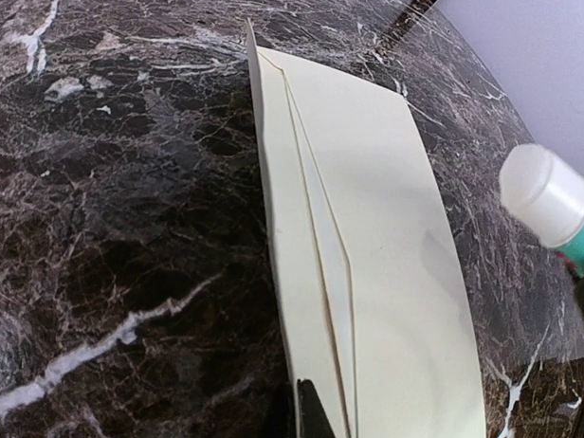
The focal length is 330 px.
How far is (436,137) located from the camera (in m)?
0.222

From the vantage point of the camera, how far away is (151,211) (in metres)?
0.102

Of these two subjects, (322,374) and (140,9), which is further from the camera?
(140,9)

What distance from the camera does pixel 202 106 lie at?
0.130 metres

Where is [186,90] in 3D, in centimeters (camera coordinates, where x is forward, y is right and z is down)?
(13.0, -4.6, -5.6)

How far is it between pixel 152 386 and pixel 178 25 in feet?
0.551

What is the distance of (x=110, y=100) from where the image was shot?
11.0cm

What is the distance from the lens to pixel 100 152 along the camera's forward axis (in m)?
0.101

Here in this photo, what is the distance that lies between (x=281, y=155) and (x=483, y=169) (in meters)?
0.203

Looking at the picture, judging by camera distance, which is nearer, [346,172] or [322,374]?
[322,374]

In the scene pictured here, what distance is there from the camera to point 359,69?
21.0 cm

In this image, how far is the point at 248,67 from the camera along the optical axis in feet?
0.508

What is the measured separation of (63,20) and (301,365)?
0.189 meters

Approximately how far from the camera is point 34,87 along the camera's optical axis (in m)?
0.095

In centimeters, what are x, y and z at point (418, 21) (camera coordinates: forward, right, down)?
(36.9, 17.5, -27.2)

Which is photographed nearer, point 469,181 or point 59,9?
point 59,9

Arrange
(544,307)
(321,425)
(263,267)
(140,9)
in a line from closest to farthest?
(321,425)
(263,267)
(140,9)
(544,307)

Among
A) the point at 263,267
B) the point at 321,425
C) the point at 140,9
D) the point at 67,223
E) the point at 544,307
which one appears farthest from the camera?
the point at 544,307

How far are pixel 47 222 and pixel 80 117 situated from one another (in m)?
0.044

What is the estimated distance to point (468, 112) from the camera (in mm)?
291

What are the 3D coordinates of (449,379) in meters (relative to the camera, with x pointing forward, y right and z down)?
(0.132, 0.077, 0.078)

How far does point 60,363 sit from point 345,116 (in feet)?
0.561

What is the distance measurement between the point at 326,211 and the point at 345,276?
1.12 inches
